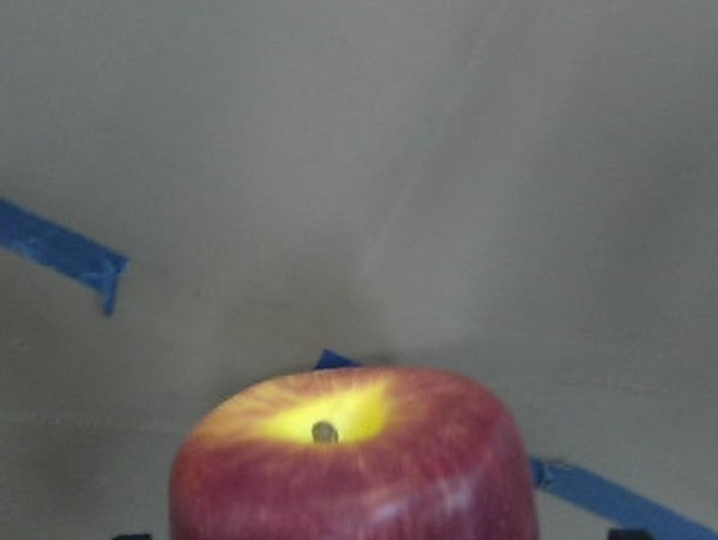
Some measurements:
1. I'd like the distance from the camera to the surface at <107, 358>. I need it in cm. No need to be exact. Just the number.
18
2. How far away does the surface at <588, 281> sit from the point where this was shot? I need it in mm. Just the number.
200
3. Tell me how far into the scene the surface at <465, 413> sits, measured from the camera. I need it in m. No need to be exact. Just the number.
0.15
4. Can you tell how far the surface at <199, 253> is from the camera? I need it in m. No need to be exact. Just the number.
0.18
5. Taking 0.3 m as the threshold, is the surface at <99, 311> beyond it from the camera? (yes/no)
No
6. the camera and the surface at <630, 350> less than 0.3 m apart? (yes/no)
Yes
